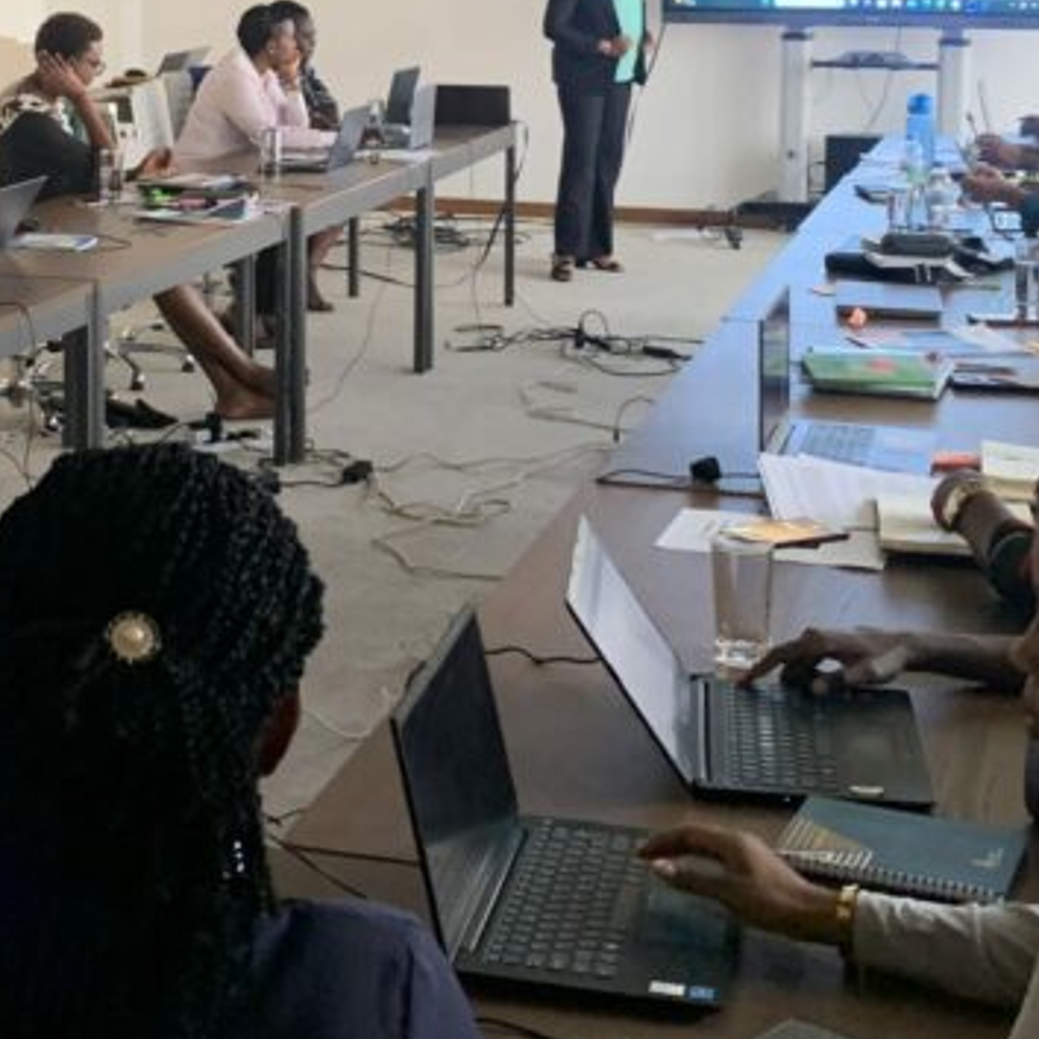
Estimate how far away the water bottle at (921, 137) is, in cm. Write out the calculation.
Edges: (921, 92), (921, 182)
Real size ~ 28.5 cm
Size in pixels = 182 - 92 = 90 px
Focal length ~ 2410 px
Depth = focal length * real size / size in pixels = 2410 * 28.5 / 90 = 763.2 cm
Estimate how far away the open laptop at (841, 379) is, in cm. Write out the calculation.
Edges: (756, 371), (947, 371)
Real size ~ 28.6 cm
Size in pixels = 947 - 756 = 191 px
Depth = focal length * real size / size in pixels = 2410 * 28.6 / 191 = 360.9 cm
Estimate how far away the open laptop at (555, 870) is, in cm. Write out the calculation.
Edges: (419, 662), (713, 1013)
Real size ~ 35.2 cm
Size in pixels = sqrt((713 - 419)**2 + (1013 - 662)**2) = 458 px
Depth = focal length * real size / size in pixels = 2410 * 35.2 / 458 = 185.2 cm
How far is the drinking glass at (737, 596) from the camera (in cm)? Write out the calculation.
Edges: (739, 533), (739, 677)
Real size ~ 16.5 cm
Size in pixels = 677 - 533 = 144 px
Depth = focal length * real size / size in pixels = 2410 * 16.5 / 144 = 276.1 cm
